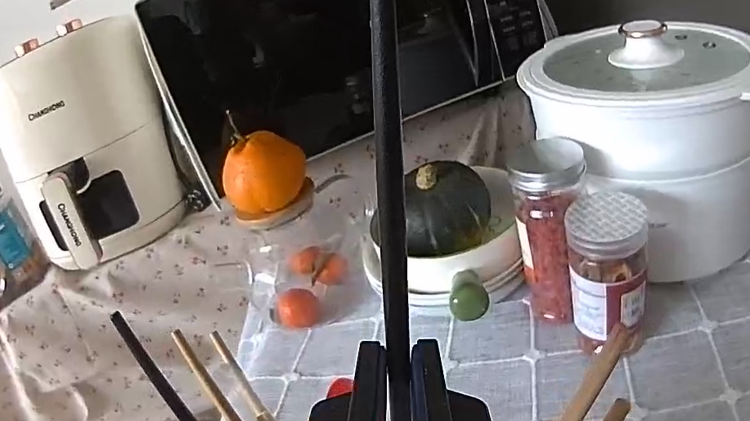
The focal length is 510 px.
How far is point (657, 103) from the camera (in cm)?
29.7
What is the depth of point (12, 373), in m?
0.53
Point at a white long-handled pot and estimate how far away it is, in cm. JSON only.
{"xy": [667, 107], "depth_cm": 29.5}
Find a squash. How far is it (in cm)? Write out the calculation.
Pixel: (263, 173)
Edge pixels: (261, 215), (266, 131)
Apparent size = sqrt((266 - 261)**2 + (215 - 131)**2) = 84 px
True size ~ 7.4 cm
Depth = focal length * true size / apparent size = 510 * 7.4 / 84 = 44.9 cm
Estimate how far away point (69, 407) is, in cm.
57.1
